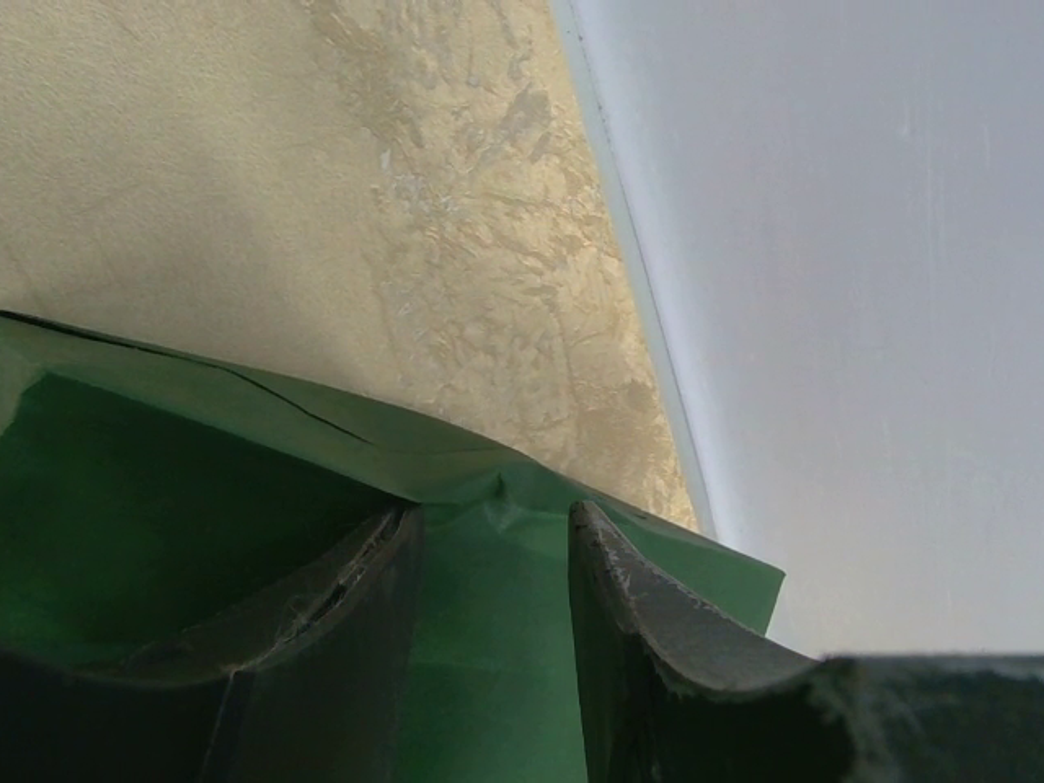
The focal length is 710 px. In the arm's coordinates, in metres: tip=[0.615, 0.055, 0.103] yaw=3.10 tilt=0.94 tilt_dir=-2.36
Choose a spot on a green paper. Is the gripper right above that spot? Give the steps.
Green paper: pixel (134, 473)
Spot straight below the gripper: (460, 499)
Gap right in the picture ≈ -0.063 m
Gap up in the picture ≈ 0.017 m
Picture right, in the arm's axes = (cos(yaw), sin(yaw)) = (cos(3.10), sin(3.10)) = (-0.999, 0.042)
Picture up, in the arm's axes = (-sin(yaw), cos(yaw)) = (-0.042, -0.999)
Move = gap right * picture right + gap up * picture up = -0.063 * (-0.999, 0.042) + 0.017 * (-0.042, -0.999) = (0.062, -0.020) m
New position = tip + move = (0.615, 0.055) + (0.062, -0.020) = (0.677, 0.035) m
Distance to move = sqrt(0.062^2 + (-0.020)^2) = 0.065 m
Lined up (within 0.02 m)? 0.065 >= 0.02, so no
